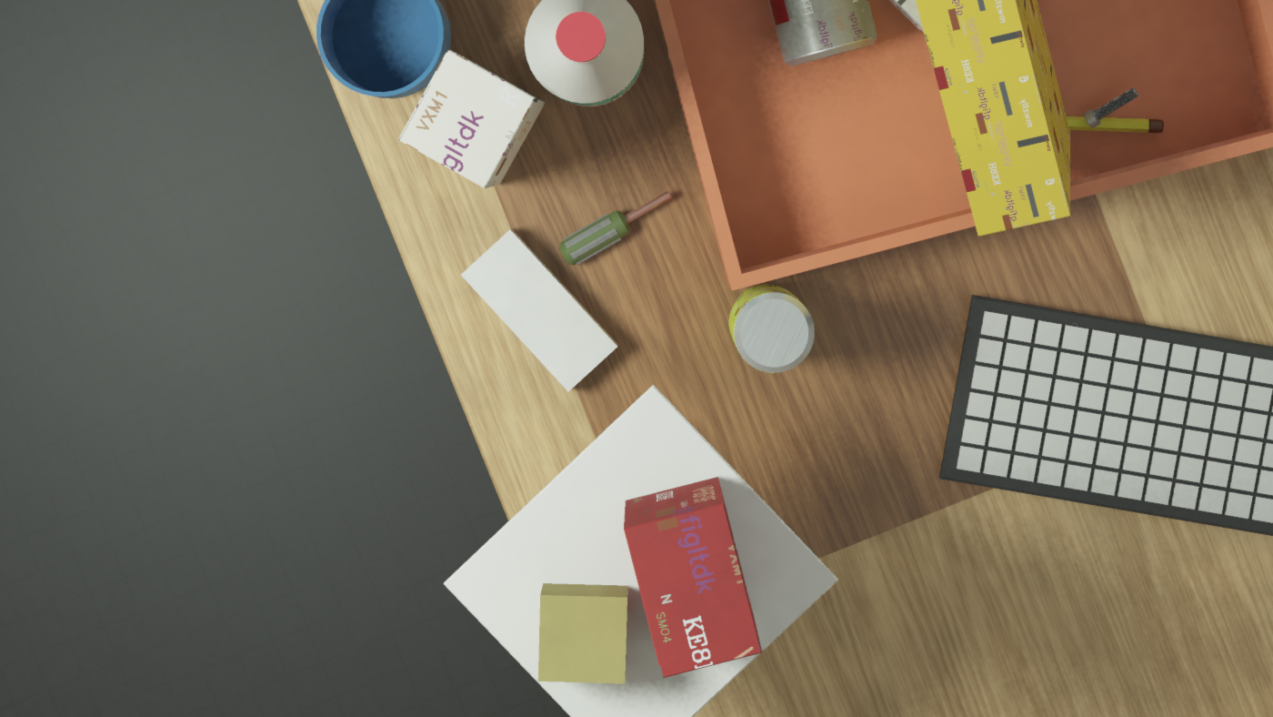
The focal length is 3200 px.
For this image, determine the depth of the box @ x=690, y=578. 191cm
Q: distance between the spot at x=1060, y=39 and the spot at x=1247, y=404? 28cm
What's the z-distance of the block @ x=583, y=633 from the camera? 202cm
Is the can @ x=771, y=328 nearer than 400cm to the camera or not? Yes
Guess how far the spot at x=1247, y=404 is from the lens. 222cm
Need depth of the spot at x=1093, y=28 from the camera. 222cm
